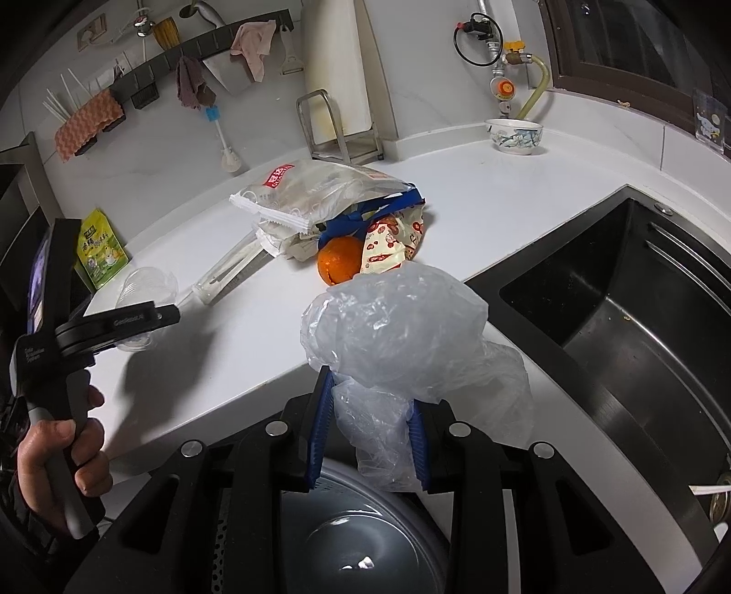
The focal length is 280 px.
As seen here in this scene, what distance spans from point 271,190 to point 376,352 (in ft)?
0.541

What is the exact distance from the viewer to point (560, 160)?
1.224ft

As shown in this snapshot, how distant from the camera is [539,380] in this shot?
13.1cm

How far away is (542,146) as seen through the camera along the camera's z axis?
0.440m

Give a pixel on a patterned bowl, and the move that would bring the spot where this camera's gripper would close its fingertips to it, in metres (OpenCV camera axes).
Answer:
(514, 135), offset (0.253, -0.342, 0.237)

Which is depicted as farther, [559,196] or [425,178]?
[425,178]

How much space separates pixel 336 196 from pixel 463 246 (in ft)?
0.385

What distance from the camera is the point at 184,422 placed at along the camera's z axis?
15.9 centimetres

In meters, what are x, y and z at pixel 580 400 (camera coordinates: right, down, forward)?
(0.115, 0.048, 0.115)

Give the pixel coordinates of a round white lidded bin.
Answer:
(366,524)

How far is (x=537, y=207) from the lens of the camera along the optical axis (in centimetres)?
26.1

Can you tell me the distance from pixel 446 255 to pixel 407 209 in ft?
0.177

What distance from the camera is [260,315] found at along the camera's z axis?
223 mm

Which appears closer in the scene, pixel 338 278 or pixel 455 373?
pixel 455 373

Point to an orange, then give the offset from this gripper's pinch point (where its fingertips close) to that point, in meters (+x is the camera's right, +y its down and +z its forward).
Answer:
(340,262), offset (-0.021, -0.074, 0.083)

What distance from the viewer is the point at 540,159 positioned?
0.380m

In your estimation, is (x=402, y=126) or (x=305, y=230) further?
(x=402, y=126)

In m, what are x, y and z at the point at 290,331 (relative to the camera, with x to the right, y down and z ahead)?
(-0.057, 0.014, 0.202)

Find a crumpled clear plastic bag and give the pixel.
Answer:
(397, 329)

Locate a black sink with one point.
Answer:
(639, 329)

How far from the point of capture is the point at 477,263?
0.694 feet

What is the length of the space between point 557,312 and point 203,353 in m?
0.361
